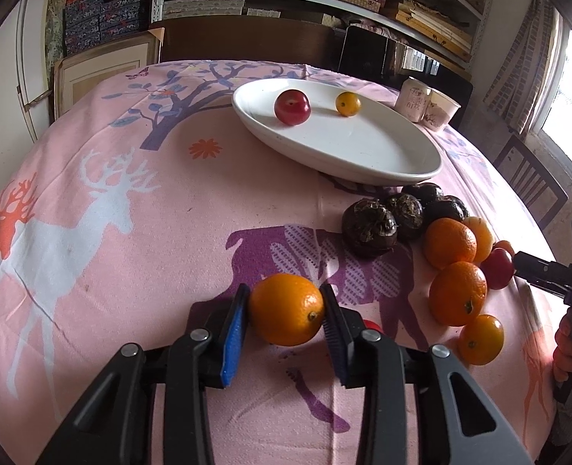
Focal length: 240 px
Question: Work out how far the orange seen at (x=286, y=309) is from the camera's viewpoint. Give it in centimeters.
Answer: 9.5

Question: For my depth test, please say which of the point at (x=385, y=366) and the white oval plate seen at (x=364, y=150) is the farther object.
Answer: white oval plate seen at (x=364, y=150)

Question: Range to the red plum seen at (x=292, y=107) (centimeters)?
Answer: 22.1

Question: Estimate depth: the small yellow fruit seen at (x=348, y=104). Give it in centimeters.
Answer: 28.6

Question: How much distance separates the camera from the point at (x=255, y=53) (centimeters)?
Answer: 86.7

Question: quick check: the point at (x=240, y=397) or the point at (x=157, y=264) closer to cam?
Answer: point at (x=240, y=397)

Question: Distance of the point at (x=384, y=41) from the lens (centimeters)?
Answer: 172.4

